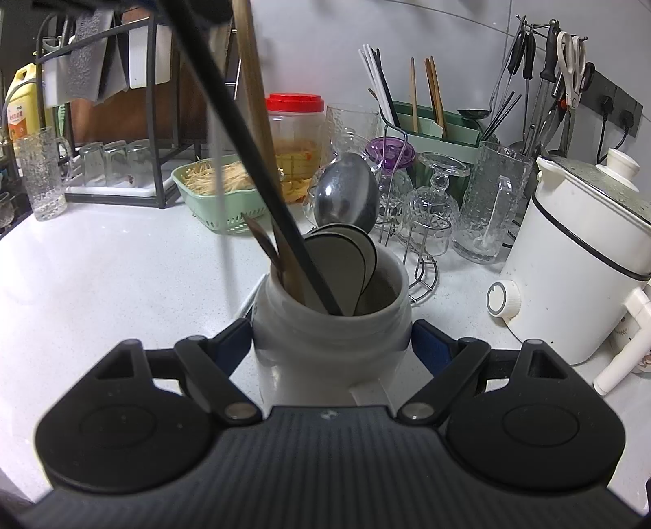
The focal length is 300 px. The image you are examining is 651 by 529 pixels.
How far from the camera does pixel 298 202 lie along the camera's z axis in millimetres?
464

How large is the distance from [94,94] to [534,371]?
57.7 centimetres

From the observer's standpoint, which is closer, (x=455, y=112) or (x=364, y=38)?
(x=364, y=38)

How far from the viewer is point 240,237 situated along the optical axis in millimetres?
382

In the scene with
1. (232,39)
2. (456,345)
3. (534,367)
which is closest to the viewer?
(534,367)

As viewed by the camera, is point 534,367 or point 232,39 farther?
point 232,39

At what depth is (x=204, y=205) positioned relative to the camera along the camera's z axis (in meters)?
0.332

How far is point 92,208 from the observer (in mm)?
399

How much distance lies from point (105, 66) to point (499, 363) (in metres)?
0.557

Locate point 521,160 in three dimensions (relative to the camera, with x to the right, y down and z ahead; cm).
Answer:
(23.5, -11.0, 30.2)

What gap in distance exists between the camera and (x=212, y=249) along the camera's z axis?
353 millimetres

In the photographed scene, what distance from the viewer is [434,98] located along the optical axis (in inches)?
15.02

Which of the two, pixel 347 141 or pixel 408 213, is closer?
pixel 408 213

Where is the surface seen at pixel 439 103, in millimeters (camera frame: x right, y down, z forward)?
(159, -211, 374)

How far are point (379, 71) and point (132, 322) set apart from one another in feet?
1.375

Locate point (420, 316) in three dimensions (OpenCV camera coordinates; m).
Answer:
(0.093, 0.068, 0.291)

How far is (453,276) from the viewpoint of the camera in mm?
351

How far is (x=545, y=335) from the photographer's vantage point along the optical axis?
0.237 metres

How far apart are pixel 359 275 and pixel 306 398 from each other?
56 millimetres

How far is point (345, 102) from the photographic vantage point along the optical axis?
0.466 meters

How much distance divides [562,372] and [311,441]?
0.070 meters

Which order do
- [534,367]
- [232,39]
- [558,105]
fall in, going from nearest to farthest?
[534,367], [558,105], [232,39]

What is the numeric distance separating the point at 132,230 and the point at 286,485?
0.434m
